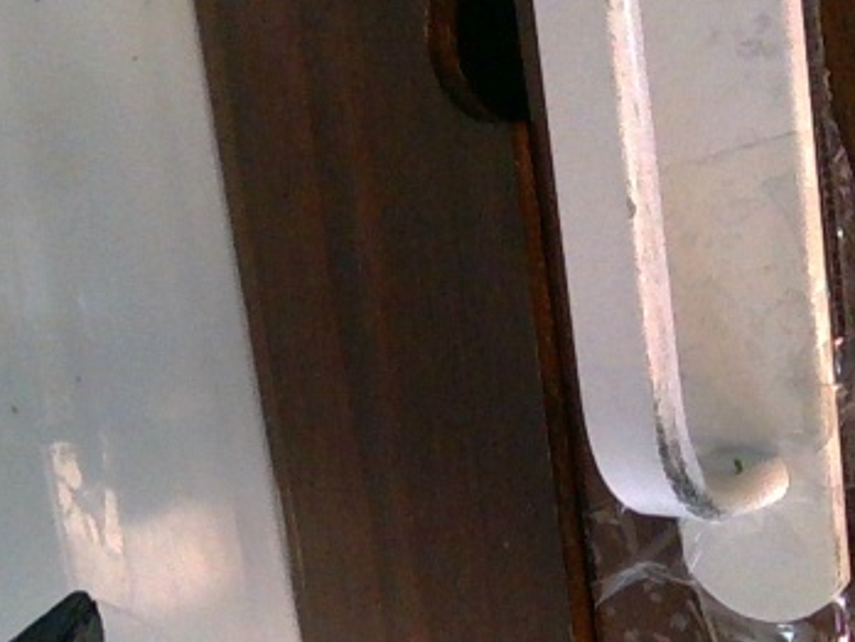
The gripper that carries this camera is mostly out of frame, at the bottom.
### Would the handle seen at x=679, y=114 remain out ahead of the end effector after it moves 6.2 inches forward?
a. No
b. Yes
a.

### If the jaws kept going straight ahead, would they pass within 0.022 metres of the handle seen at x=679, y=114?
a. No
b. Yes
a.

